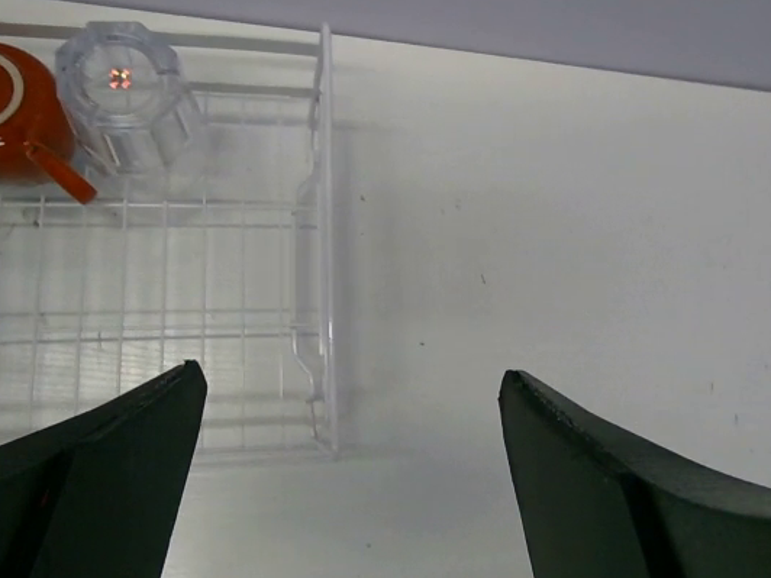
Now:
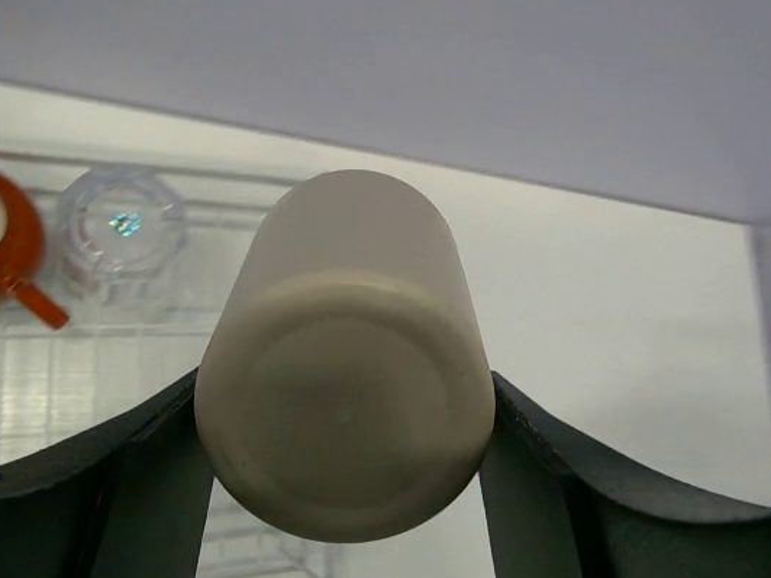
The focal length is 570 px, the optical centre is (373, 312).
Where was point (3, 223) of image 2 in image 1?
[21, 89]
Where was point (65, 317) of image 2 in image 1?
[93, 192]
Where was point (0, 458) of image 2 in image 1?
[52, 332]
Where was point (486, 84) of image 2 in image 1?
out of view
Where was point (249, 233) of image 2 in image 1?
[284, 129]
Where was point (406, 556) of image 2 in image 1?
[451, 460]
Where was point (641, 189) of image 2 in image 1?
[742, 66]
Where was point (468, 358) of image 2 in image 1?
moved
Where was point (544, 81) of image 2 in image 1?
out of view
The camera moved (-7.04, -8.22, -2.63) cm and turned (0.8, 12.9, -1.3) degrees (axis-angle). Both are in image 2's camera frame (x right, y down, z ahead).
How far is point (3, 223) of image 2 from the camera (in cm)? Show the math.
Same point in image 1: (21, 89)
Lens distortion: small
With the camera's turn undone = (21, 89) rotated by (-0.8, -12.9, 1.3) degrees = (-179, 45)
Parallax in x = -179 - 3 = -182 px
Pixels from centre = -179 - 373 = -552 px
Depth = (focal length * move right - pixels from centre * move ahead) / parallax = (570 * (-7.04) - (-552) * (-2.63)) / (-182) = (-4012.8 - 1451.76) / (-182) = -5464.56 / (-182) = 30.0 cm
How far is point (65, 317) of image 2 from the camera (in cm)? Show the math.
Same point in image 1: (93, 192)
Lens distortion: small
With the camera's turn undone = (93, 192) rotated by (-0.8, -12.9, 1.3) degrees = (-85, 174)
Parallax in x = -85 - 65 = -150 px
Pixels from centre = -85 - 373 = -458 px
Depth = (focal length * move right - pixels from centre * move ahead) / parallax = (570 * (-7.04) - (-458) * (-2.63)) / (-150) = (-4012.8 - 1204.54) / (-150) = -5217.34 / (-150) = 34.8 cm
